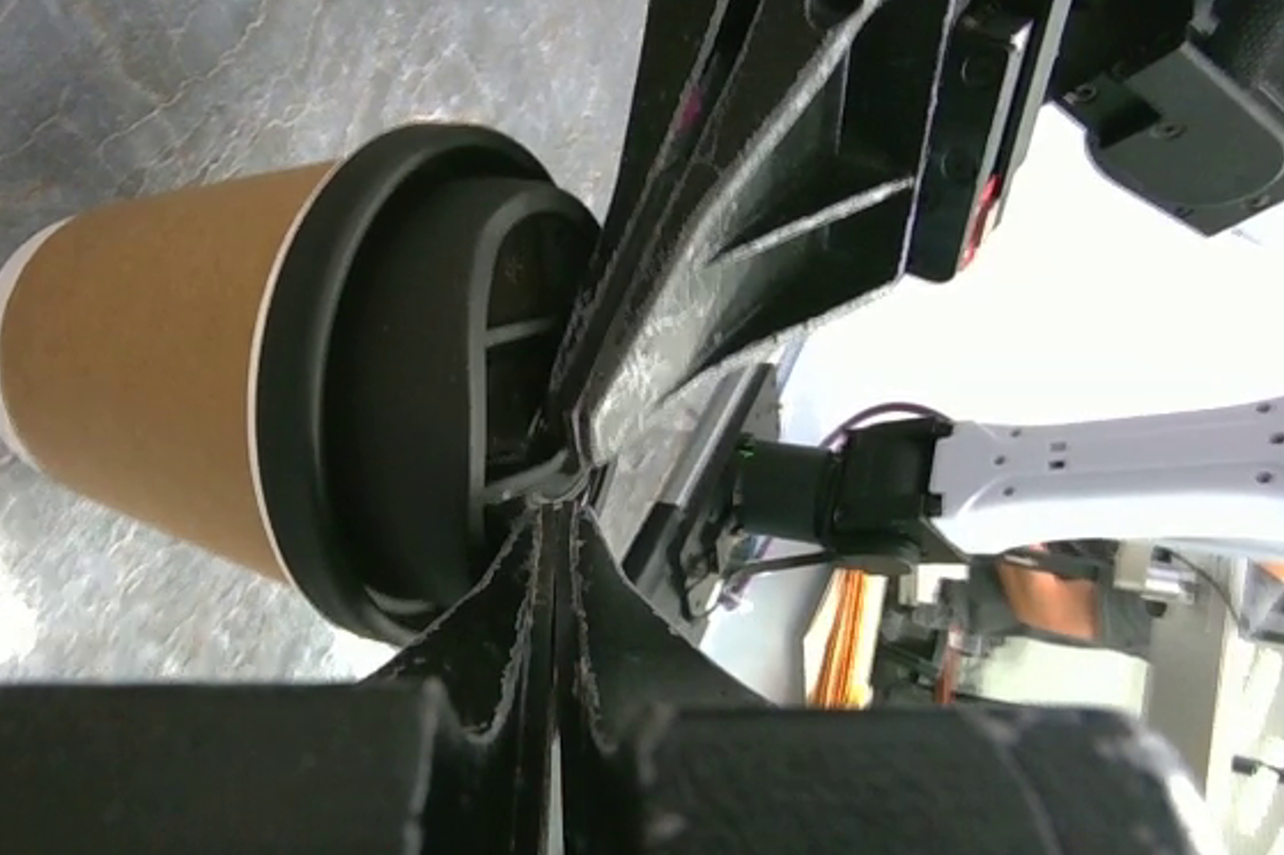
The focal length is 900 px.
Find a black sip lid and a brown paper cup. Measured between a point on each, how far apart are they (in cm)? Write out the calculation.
Black sip lid: pixel (403, 396), depth ≈ 12.2 cm
Brown paper cup: pixel (138, 396), depth ≈ 14.0 cm
Gap in the image plane ≈ 4.5 cm
Depth gap = 14.0 − 12.2 = 1.8 cm
Distance = √(gap in the image plane² + depth gap²) = √(4.5² + 1.8²) = 4.8 cm
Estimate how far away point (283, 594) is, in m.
0.26
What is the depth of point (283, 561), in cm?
13.0
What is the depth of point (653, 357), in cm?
15.1
